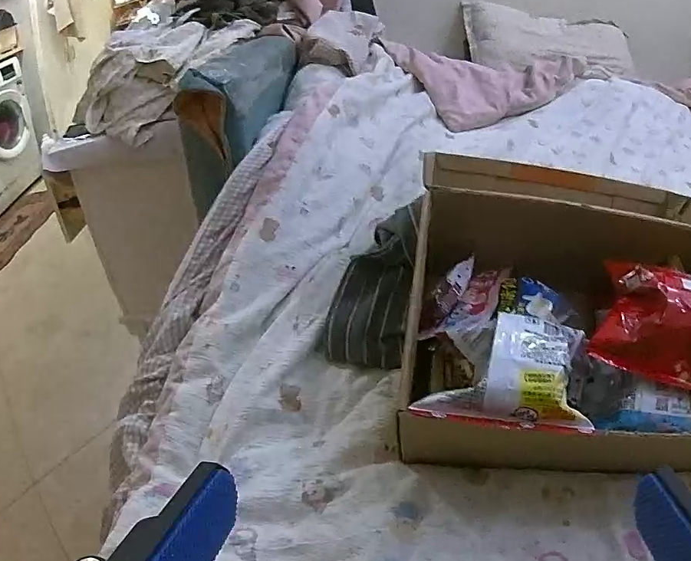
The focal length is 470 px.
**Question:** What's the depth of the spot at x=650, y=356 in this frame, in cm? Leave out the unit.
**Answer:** 26.5

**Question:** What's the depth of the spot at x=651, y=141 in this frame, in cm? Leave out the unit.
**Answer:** 74.3

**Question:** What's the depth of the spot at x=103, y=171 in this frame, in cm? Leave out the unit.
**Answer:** 79.7

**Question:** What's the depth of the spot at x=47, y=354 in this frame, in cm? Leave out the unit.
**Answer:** 118.6

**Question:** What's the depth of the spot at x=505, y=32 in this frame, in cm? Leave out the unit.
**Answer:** 136.5

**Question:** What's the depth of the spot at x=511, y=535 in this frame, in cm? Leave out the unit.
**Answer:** 25.4

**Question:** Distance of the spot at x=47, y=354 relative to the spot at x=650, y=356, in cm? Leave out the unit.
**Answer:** 143.6

